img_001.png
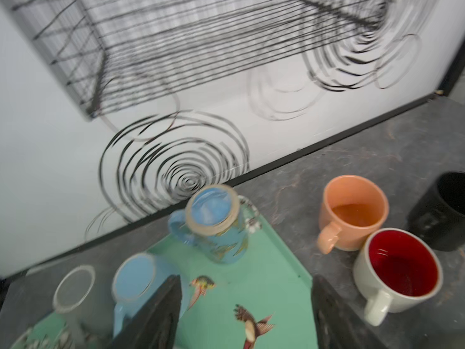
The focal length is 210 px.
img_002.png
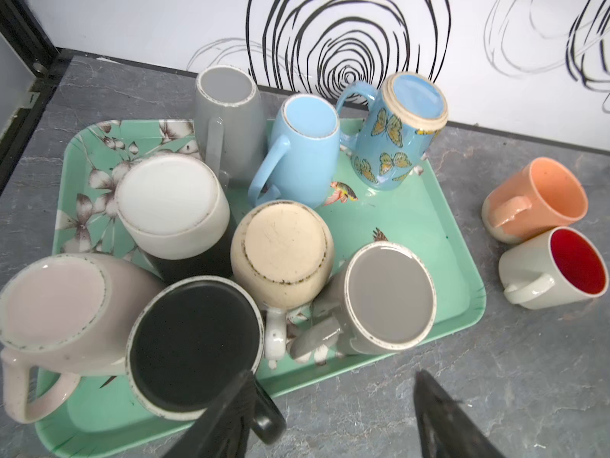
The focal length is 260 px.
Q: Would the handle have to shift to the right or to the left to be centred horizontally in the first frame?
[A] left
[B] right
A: [A] left
